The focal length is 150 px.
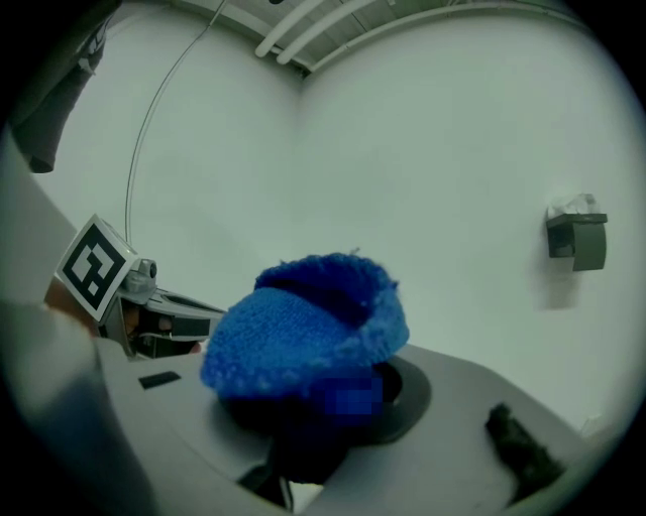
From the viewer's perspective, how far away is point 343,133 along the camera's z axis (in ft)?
1.998

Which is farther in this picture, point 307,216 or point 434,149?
point 307,216

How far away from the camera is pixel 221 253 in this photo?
0.564 meters

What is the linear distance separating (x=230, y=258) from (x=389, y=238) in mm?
634

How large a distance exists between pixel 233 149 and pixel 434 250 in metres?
0.910

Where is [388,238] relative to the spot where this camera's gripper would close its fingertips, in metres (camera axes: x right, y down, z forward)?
(0.221, -0.113, 0.386)

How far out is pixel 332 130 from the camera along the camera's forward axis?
0.651 metres

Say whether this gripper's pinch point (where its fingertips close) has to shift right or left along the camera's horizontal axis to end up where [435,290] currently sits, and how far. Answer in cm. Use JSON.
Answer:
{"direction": "right", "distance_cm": 33.5}

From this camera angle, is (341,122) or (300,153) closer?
(341,122)

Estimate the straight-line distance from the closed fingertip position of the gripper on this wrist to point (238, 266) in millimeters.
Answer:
635

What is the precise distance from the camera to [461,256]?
1.128 ft

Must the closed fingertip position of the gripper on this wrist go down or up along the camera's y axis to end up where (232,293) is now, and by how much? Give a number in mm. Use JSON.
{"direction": "down", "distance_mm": 112}

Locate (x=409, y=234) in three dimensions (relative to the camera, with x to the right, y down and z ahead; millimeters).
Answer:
(269, -70, 447)

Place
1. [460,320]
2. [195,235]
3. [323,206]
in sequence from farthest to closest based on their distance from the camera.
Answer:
[323,206] > [195,235] > [460,320]

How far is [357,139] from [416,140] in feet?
0.834

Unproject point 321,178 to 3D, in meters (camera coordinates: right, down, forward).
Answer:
(-0.016, -0.375, 0.690)

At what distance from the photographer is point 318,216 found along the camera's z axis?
0.698m

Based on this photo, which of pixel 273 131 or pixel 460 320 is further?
pixel 273 131

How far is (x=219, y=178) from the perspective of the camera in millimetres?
535

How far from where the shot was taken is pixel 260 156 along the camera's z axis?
0.671 meters

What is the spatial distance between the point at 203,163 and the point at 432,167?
33.85 inches

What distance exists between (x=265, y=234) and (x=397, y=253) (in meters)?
0.590

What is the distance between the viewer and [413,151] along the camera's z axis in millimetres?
423

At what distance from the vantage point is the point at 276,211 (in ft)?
2.473

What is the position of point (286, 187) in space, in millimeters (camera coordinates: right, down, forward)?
(-216, -382, 796)

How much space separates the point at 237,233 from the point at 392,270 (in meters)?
0.641

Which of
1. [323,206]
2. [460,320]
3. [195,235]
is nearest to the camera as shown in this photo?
[460,320]
